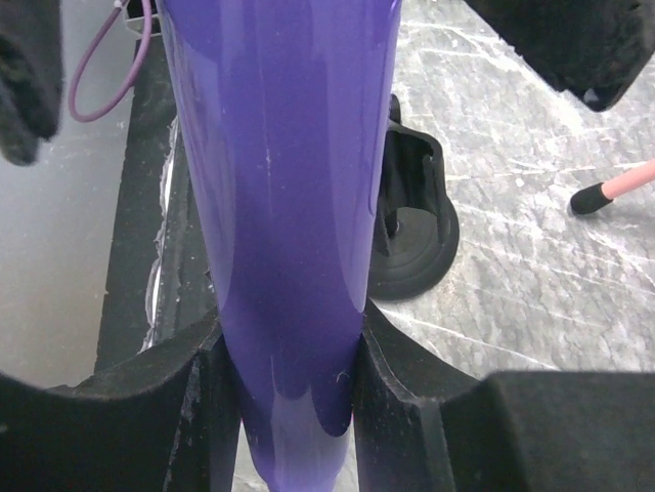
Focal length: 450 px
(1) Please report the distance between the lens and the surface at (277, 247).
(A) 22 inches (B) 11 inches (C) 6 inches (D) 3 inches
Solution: D
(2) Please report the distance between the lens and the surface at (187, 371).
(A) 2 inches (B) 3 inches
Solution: B
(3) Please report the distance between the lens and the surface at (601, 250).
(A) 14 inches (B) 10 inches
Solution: A
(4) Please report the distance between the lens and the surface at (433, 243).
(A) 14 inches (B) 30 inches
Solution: A
